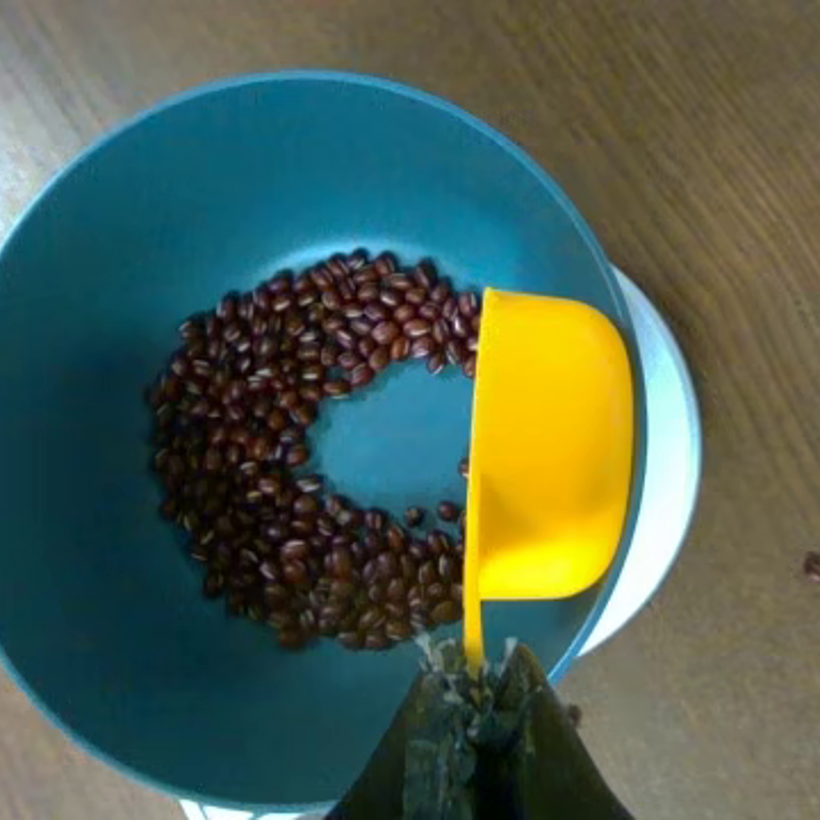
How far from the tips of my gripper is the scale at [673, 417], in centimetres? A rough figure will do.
14
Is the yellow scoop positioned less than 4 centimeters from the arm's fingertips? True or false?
false
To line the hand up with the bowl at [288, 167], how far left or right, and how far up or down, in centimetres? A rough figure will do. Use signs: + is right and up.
(-6, +5)
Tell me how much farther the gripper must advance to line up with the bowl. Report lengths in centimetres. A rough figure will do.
14
